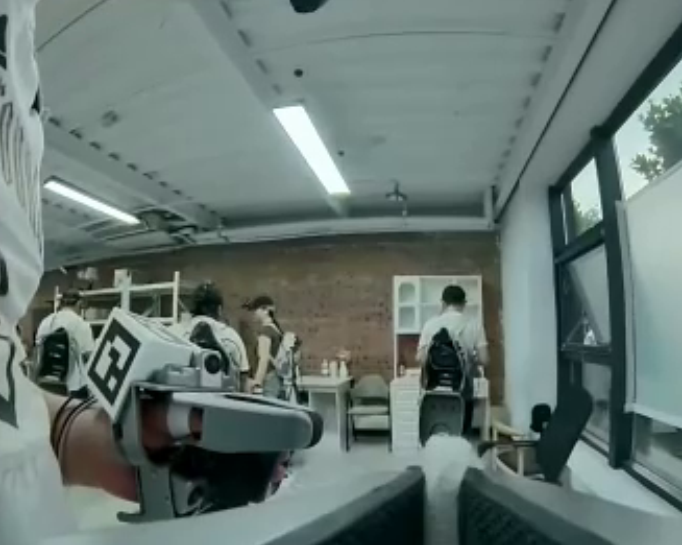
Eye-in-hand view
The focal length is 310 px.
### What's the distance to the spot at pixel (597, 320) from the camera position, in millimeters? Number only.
1693

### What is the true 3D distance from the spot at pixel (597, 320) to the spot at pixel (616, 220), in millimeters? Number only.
765

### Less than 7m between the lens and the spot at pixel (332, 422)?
Yes.

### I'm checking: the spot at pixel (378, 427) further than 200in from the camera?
No.

